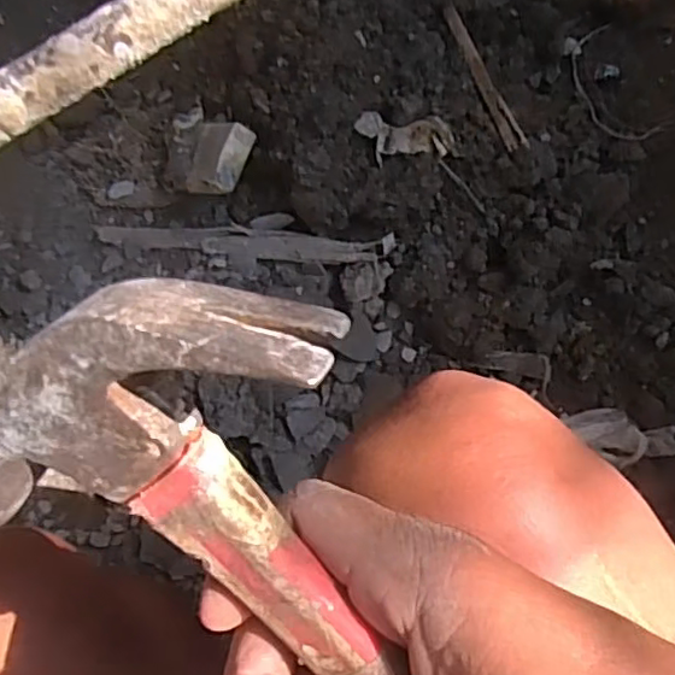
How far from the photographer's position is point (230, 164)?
24.84 inches

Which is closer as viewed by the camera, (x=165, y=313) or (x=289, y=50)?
(x=165, y=313)

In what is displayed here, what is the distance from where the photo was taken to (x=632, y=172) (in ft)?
2.080

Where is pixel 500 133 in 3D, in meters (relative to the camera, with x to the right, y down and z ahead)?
(0.141, -0.177, 0.623)

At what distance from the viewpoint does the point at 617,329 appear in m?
0.648

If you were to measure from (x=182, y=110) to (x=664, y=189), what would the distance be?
0.446 m

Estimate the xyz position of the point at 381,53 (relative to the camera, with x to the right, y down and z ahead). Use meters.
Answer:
(0.038, -0.243, 0.616)

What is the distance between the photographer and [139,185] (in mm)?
712

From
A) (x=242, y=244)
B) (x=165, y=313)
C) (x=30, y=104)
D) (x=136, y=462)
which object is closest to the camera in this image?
(x=165, y=313)

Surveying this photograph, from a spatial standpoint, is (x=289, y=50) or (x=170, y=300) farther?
(x=289, y=50)

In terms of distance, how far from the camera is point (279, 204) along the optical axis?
0.685 metres

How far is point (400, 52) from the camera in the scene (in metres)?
0.619

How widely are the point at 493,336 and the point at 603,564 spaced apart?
1.379 feet

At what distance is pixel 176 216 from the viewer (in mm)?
714

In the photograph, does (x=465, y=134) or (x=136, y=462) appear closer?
(x=136, y=462)

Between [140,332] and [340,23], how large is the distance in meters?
0.524

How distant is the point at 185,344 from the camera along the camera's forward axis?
0.160m

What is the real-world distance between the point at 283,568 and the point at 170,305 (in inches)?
3.08

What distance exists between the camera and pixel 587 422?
0.624 m

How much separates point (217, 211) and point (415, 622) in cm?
57.4

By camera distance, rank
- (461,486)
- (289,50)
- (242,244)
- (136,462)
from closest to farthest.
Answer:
1. (136,462)
2. (461,486)
3. (289,50)
4. (242,244)

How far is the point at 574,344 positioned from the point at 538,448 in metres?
0.416

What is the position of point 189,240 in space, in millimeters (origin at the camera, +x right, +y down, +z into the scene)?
(-144, -95, 710)
